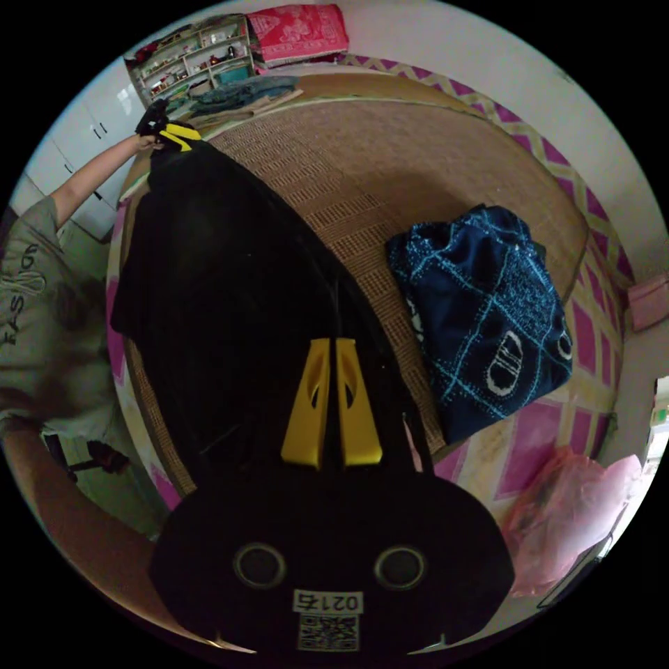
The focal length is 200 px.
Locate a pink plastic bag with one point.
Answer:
[578,509]

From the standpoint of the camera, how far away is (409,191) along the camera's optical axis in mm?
296

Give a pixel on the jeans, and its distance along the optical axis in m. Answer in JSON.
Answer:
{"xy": [223, 279], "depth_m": 0.236}

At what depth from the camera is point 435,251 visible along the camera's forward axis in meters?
0.216

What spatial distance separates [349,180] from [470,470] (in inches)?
20.52

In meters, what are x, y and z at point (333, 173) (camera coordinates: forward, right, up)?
(0.297, -0.010, 0.317)

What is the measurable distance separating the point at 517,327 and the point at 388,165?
1.275 ft

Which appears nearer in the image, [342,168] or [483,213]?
[483,213]

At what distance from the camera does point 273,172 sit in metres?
0.297

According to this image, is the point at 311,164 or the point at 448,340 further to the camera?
the point at 311,164

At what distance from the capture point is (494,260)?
201 millimetres

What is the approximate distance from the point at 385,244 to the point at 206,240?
0.901 ft

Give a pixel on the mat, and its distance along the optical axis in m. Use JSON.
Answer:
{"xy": [362, 167], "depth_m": 0.305}

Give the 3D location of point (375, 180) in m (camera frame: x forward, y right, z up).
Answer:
(0.298, 0.069, 0.302)

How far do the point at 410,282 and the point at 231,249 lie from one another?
25.1 centimetres

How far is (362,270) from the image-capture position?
261 millimetres

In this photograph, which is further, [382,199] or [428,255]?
[382,199]

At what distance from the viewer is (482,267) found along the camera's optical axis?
0.208 metres

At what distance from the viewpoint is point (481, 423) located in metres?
0.196

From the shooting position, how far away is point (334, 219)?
27.5 centimetres
